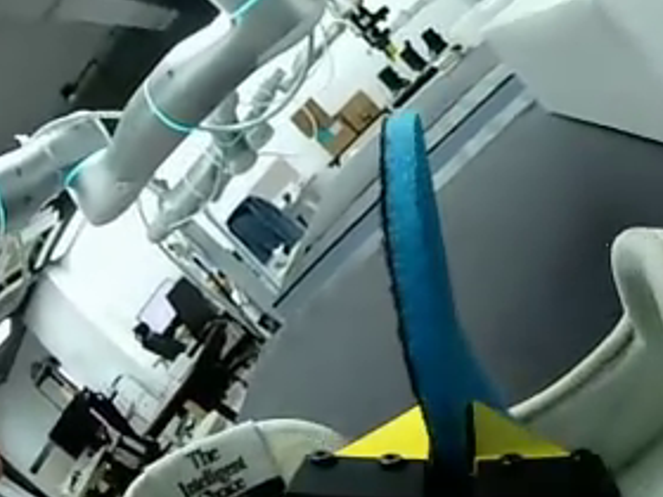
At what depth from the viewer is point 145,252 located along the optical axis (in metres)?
5.328

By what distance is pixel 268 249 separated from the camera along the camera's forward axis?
372.2cm

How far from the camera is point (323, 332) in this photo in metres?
0.733

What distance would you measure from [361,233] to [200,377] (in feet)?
3.561

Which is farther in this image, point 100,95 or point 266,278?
point 100,95

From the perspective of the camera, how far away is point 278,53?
0.549 metres

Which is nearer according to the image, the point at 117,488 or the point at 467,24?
the point at 467,24

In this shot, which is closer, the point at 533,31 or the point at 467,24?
the point at 533,31

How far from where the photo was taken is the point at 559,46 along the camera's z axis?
34.8 cm

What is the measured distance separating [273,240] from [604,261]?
11.424ft

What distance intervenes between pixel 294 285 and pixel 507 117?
2.327ft

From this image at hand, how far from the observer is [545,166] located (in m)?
0.482

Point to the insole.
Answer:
[415,254]

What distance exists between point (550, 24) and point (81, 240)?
6.060 metres

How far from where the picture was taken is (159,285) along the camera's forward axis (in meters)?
5.403

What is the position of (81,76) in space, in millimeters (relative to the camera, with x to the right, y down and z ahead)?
(-2773, -1722, 4635)

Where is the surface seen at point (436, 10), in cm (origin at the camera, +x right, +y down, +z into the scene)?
(81.7, -202.3, 381.6)

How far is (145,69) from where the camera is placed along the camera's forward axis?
15.587 feet
